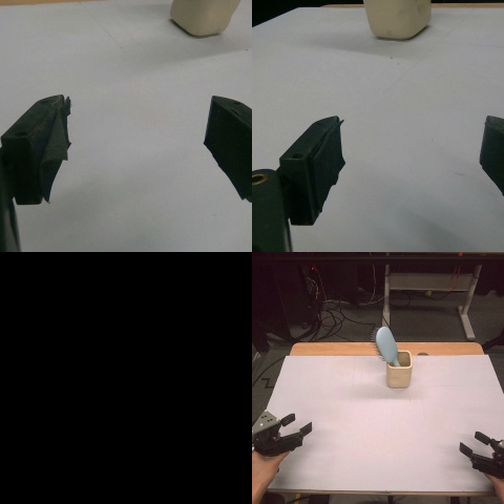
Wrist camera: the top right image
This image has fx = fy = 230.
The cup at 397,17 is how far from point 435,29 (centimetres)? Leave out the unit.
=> 7.3
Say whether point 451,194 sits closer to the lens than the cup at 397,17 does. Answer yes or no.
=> Yes
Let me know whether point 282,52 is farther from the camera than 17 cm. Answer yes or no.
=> Yes
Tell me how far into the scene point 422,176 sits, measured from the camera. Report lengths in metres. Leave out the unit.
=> 0.155
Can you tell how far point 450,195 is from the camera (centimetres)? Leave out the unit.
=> 14.0
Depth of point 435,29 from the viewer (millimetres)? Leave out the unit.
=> 348
